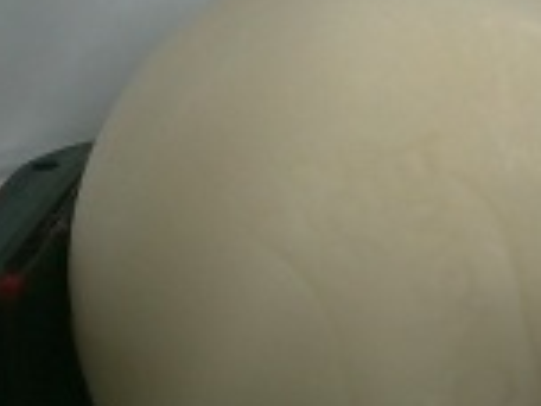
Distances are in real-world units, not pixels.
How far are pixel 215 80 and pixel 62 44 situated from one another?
7.1cm

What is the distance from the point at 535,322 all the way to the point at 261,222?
0.03 meters

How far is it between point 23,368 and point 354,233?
33mm

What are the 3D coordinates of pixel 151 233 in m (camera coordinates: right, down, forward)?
(-0.011, 0.003, 0.073)

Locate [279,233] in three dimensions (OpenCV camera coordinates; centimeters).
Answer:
(0.1, 0.3, 7.0)

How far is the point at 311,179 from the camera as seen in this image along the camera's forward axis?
6.9 cm

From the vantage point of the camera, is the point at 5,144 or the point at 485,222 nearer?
the point at 485,222

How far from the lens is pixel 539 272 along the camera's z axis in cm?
6.9

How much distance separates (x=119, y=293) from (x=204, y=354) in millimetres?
10

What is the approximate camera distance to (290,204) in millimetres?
69

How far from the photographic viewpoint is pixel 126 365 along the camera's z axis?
7.7cm

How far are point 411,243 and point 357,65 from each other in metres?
0.02

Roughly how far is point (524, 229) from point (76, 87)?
0.293 feet

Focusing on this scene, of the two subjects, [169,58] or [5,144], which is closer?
[169,58]

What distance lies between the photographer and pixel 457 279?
6.9 cm

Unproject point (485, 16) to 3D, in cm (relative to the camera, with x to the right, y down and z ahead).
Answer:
(1.9, -1.7, 6.8)

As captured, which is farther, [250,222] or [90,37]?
[90,37]

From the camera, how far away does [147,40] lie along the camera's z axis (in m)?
0.13

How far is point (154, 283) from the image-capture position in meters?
0.07

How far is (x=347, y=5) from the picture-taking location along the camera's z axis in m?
0.07

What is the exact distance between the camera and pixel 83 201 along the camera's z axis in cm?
7.9
